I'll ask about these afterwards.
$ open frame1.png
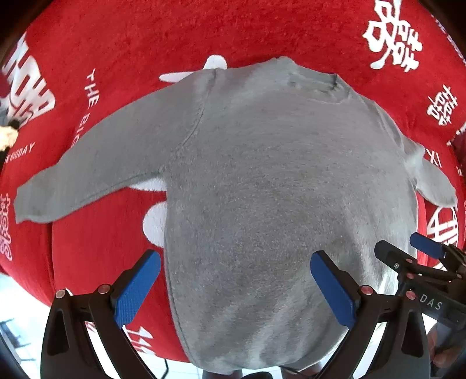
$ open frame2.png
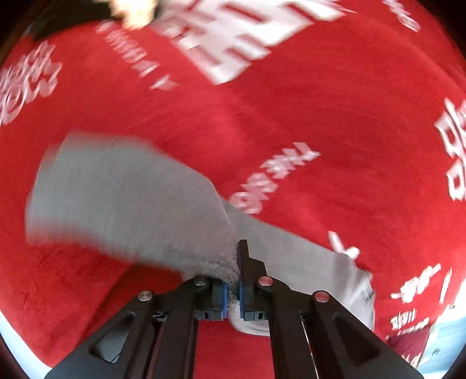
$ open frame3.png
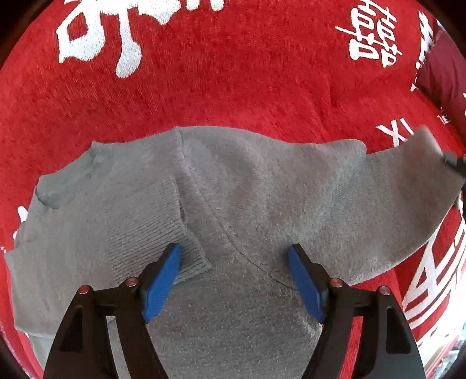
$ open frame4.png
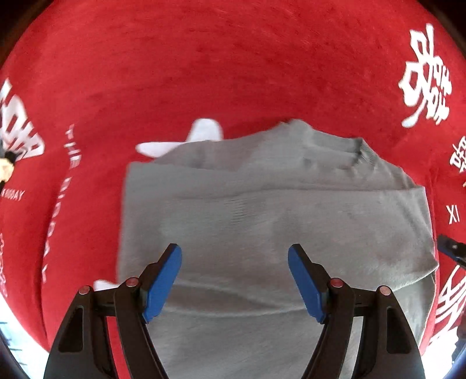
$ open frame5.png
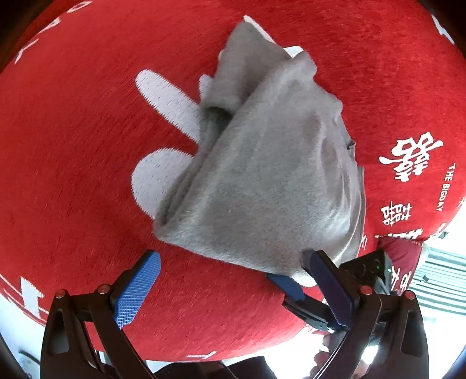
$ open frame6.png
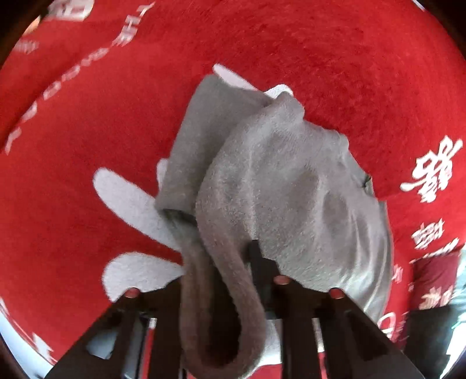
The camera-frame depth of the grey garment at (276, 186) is 13.1 cm.
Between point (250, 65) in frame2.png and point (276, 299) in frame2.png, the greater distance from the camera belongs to point (250, 65) in frame2.png.
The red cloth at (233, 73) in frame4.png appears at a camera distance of 16.7 cm.
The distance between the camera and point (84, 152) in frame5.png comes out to 7.4 cm.
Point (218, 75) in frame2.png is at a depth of 25.1 cm.
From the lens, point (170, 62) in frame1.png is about 20.8 cm away.
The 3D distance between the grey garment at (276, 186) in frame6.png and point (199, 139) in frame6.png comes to 6.6 cm.
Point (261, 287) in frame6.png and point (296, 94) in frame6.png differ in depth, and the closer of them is point (261, 287) in frame6.png.
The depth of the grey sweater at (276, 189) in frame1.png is 17.6 cm.
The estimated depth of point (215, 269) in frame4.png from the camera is 12.0 cm.
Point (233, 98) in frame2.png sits 25.3 cm from the camera.
